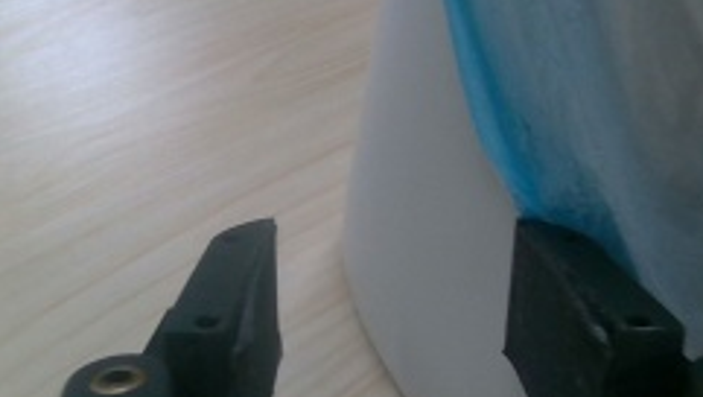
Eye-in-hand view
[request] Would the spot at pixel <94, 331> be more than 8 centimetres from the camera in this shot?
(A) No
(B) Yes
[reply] B
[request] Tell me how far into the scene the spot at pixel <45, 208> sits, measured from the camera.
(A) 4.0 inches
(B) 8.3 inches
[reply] B
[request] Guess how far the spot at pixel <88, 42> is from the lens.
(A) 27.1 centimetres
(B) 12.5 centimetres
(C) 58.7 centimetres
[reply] A
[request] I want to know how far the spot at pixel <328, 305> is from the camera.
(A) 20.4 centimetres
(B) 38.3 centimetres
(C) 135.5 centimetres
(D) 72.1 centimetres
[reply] A
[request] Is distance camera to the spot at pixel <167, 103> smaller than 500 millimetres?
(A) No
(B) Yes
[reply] B
